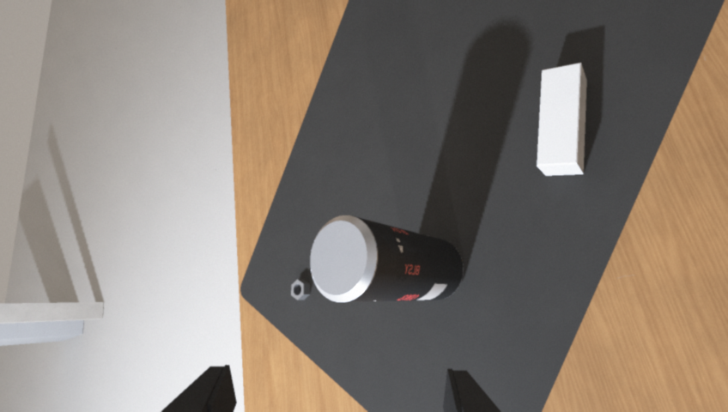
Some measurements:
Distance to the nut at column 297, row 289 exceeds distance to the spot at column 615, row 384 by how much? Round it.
18 centimetres.
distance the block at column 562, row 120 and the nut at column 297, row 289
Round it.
31 centimetres.
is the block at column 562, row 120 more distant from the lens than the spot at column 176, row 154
No.
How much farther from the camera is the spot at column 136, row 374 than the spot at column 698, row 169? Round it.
160 centimetres.
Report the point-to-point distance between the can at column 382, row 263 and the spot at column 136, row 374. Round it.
211 centimetres.
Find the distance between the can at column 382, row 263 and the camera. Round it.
22 centimetres.
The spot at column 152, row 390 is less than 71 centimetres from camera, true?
No.
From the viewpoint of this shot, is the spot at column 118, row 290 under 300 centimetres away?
Yes.
